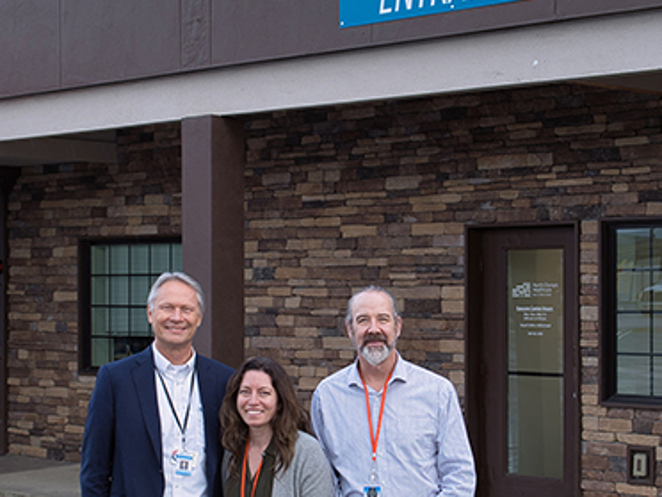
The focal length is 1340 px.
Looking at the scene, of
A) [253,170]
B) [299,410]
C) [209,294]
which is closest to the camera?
[299,410]

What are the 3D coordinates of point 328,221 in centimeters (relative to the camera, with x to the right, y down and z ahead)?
(-2, -23, 1136)

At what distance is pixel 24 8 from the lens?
37.4 feet

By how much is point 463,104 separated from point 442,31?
2001 mm

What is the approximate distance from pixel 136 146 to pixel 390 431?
8.83 metres

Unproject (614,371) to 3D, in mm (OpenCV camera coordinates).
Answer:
(2080, 902, 9986)

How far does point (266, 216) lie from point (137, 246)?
2012 mm

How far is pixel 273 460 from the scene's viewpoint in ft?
14.9

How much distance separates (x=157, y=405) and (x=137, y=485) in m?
0.29

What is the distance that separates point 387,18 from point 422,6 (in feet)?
0.94

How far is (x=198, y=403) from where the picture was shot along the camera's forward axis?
15.7ft

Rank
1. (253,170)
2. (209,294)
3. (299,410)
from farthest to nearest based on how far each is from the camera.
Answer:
(253,170)
(209,294)
(299,410)

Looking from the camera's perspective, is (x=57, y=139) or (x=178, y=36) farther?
(x=57, y=139)

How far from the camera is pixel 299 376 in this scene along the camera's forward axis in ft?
37.9

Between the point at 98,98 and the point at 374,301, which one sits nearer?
the point at 374,301

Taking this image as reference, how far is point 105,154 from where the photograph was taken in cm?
1312

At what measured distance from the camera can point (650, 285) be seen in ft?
32.4

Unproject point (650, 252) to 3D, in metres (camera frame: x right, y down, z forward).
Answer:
(2.31, 0.02, 9.84)

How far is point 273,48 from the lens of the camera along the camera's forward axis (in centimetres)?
945

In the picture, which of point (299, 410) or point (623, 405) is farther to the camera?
point (623, 405)

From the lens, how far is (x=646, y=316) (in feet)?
32.4

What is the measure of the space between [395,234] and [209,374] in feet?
20.3

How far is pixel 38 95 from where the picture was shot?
1128 cm
